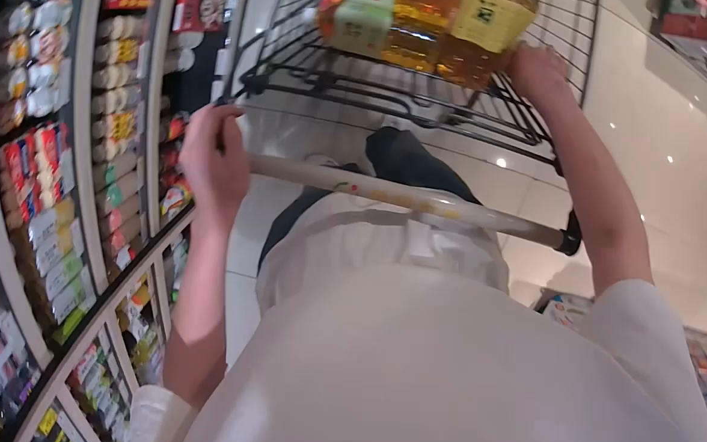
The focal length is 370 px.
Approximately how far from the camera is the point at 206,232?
1.383 feet

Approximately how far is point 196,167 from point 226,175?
1.58 inches

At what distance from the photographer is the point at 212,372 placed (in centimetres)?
40.2

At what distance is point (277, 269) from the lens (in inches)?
20.43

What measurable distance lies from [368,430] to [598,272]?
11.03 inches

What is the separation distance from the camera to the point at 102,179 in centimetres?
76.1

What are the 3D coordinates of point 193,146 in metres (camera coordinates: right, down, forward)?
(-0.191, -0.093, 0.410)

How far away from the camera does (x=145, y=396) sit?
28.2 centimetres

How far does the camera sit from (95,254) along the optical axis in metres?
0.716

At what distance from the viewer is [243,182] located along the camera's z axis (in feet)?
1.392

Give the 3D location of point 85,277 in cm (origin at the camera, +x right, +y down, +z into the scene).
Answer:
(-64.8, 11.1, 71.4)

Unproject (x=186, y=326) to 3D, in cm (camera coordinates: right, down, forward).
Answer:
(-20.0, 11.9, 39.5)

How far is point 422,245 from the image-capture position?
0.426 m

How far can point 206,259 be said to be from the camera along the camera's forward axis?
417 millimetres
